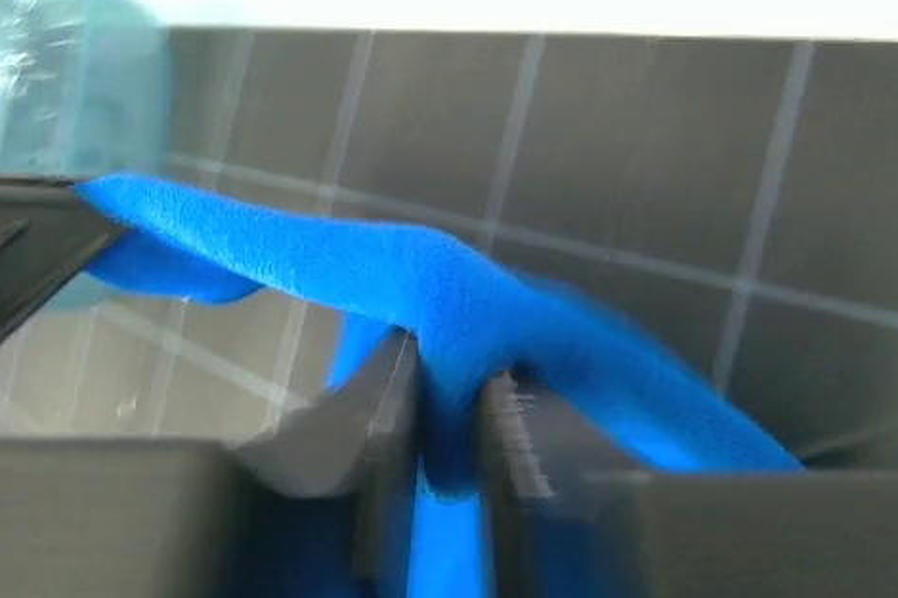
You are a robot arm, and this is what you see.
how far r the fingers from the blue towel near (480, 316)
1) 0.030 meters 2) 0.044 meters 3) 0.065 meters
1) 0.030 meters
